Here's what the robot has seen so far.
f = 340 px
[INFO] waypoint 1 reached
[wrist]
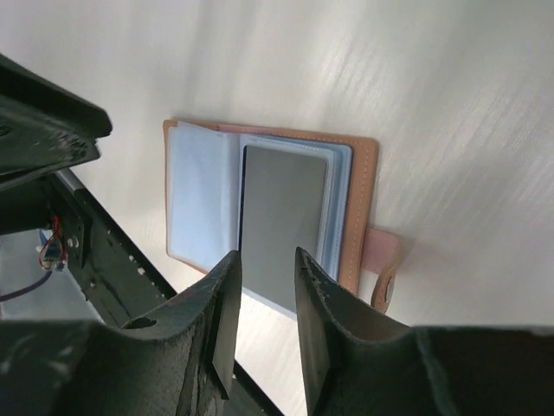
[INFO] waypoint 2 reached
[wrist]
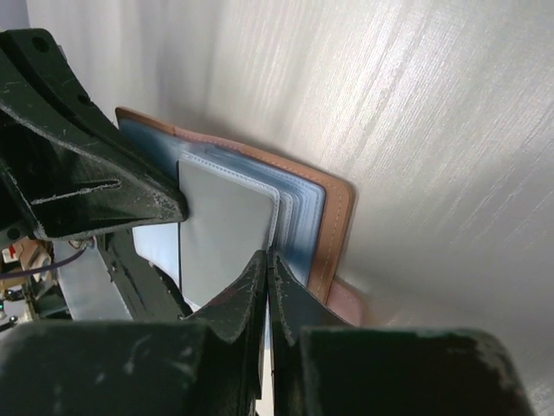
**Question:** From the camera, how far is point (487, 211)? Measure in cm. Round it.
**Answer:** approx. 9 cm

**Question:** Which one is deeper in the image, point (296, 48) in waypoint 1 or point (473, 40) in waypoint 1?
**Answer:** point (296, 48) in waypoint 1

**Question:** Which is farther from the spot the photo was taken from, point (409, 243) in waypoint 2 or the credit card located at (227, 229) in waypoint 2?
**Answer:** the credit card located at (227, 229) in waypoint 2

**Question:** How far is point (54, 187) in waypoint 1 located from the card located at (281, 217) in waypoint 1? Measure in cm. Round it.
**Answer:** approx. 33 cm

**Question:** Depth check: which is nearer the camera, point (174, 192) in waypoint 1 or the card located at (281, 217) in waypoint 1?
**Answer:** the card located at (281, 217) in waypoint 1

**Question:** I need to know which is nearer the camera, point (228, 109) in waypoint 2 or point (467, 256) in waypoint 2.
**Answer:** point (467, 256) in waypoint 2

